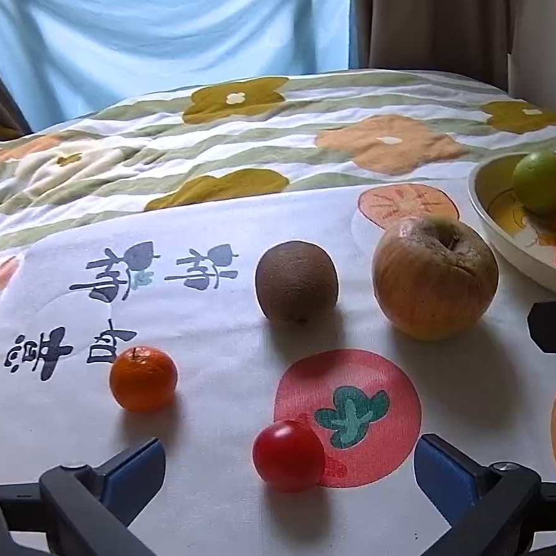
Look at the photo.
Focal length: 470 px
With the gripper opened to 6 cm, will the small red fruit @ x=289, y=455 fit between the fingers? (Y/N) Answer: Y
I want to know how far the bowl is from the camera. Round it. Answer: 35 cm
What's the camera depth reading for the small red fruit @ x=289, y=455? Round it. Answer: 20 cm
